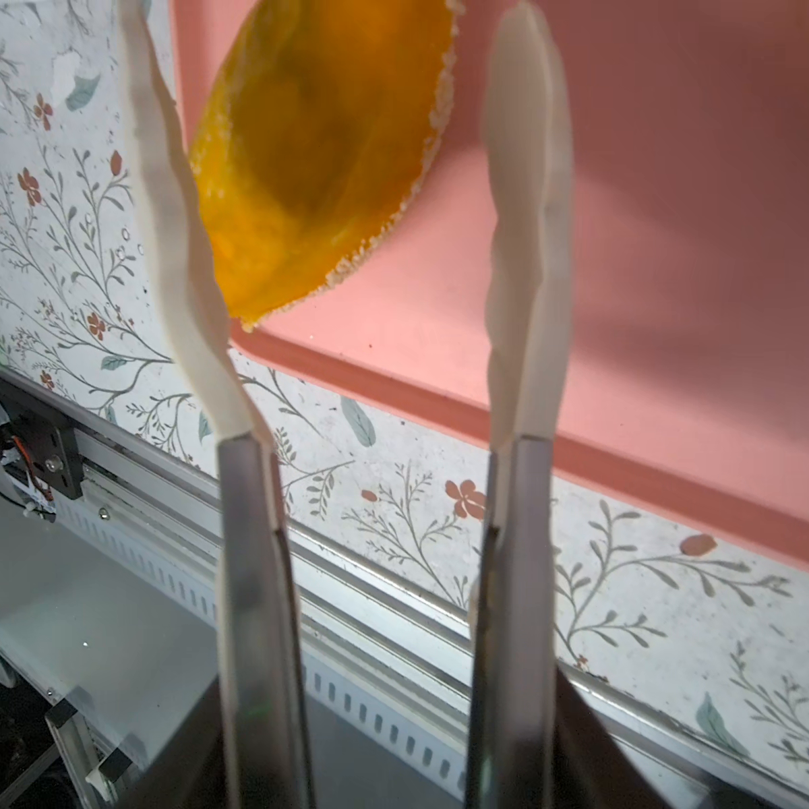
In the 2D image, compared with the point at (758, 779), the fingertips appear higher.
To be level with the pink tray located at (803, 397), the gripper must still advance 4cm.
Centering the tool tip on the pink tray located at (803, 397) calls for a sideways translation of 11cm to the right.
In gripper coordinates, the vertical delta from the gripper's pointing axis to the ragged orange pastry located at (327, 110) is 9cm up.
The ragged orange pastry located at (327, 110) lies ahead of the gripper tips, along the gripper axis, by 6cm.
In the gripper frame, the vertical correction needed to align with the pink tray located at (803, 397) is 3cm up.
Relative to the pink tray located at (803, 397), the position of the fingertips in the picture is lower.
